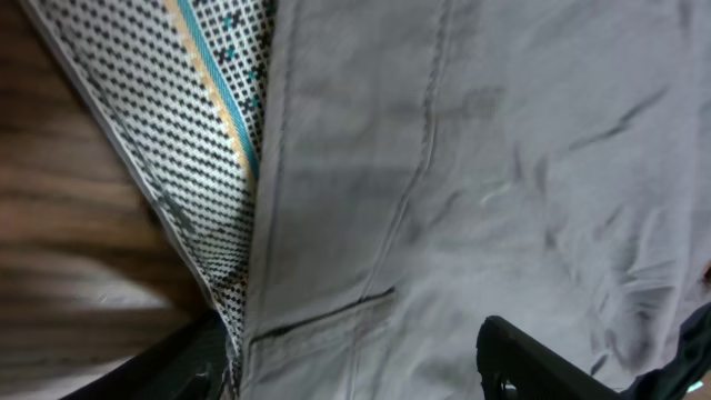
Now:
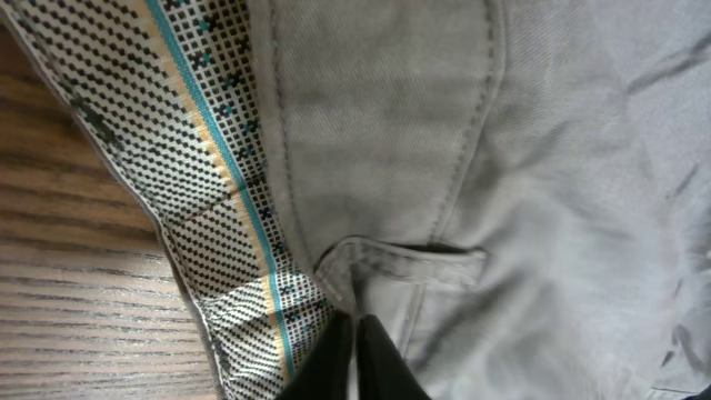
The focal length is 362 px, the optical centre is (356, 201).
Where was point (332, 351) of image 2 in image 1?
on the gripper
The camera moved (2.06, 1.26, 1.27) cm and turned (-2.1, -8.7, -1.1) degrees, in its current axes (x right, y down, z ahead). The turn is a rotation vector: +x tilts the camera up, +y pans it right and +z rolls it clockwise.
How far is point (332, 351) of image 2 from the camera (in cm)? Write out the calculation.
Match in image 1: it moves with the camera, so can't triangulate
Estimated depth ≈ 7.3 cm
